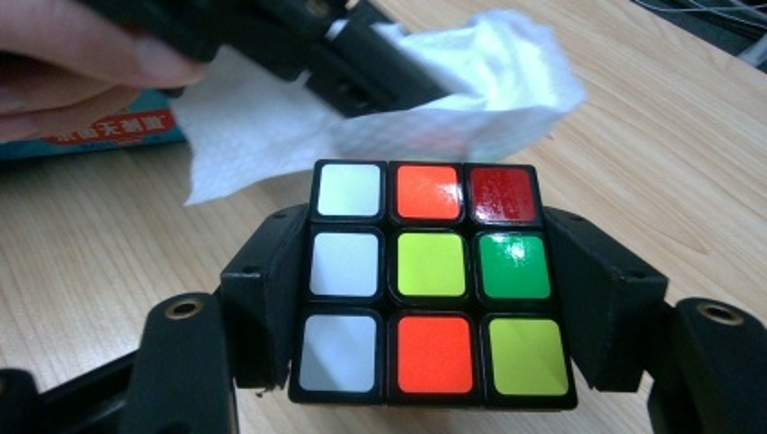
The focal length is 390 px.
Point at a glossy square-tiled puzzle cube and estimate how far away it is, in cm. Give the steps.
Location: (429, 311)
Endpoints: (304, 280), (555, 288)
Apparent size = sqrt((555 - 304)^2 + (288 - 280)^2) = 251 px
Actual size ≈ 4.9 cm
Distance from the camera = focal length * actual size / apparent size = 390 * 4.9 / 251 = 7.6 cm
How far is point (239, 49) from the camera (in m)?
0.089
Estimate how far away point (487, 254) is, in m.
0.079
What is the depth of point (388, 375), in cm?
6.9
